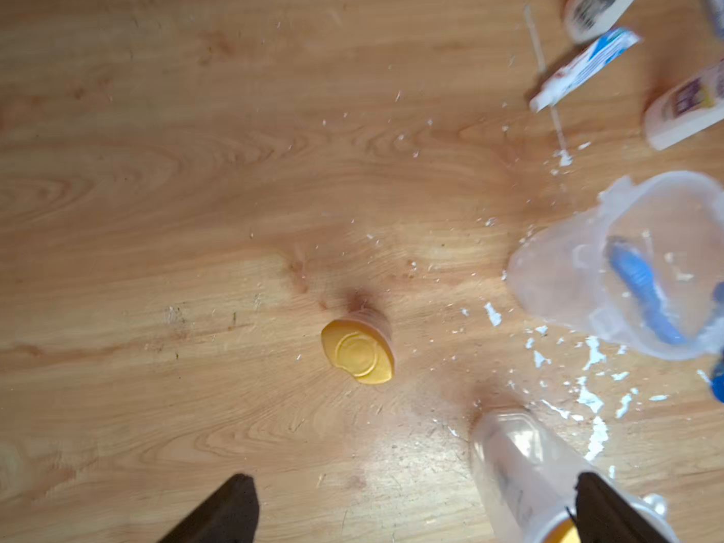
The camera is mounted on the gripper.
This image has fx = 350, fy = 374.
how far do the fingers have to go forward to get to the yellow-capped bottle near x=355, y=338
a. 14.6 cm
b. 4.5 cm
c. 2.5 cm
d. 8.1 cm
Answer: d. 8.1 cm
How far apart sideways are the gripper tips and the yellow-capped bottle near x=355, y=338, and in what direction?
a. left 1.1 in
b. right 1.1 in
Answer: a. left 1.1 in
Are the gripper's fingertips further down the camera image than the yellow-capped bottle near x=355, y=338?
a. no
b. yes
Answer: b. yes
